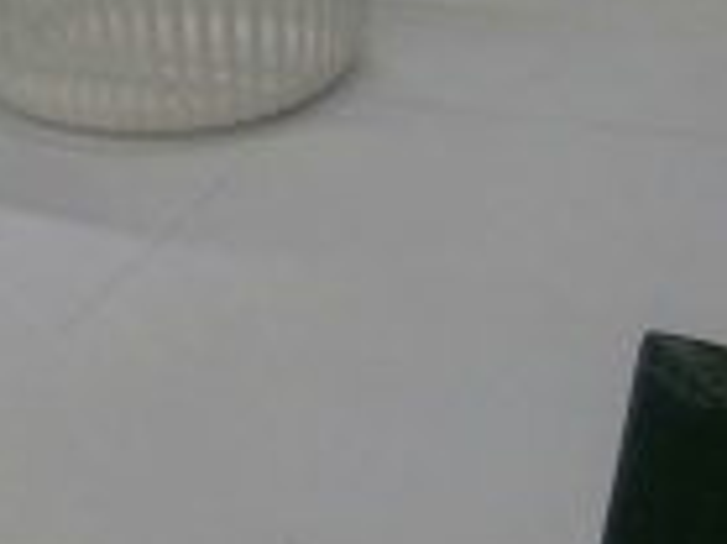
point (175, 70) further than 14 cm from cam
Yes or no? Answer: yes
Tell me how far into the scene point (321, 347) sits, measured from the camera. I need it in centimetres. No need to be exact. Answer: 25
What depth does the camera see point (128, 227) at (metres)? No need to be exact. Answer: 0.29
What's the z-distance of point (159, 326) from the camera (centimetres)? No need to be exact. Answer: 25
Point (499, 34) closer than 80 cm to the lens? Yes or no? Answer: yes
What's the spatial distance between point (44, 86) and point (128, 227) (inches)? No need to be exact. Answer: 3
